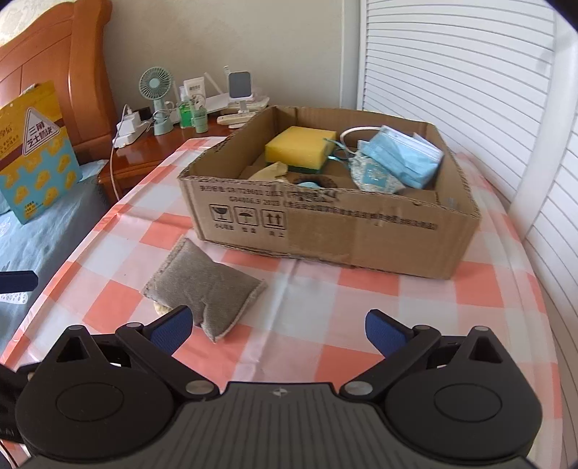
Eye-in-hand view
Can you tell me which is farther away, pixel 286,110 or the small patterned pouch at 376,177?
[1] pixel 286,110
[2] the small patterned pouch at 376,177
1
Estimate the camera's range to the yellow sponge at 298,148.
[1] 67.6 in
[2] 21.2 in
[3] 11.9 in
[4] 37.8 in
3
Estimate the distance from the camera to the box at 325,231.
[1] 4.0 in
[2] 34.1 in
[3] 8.2 in
[4] 16.8 in
3
Guess how far pixel 346,262 is from the lens.
[1] 8.9 in
[2] 4.9 in
1
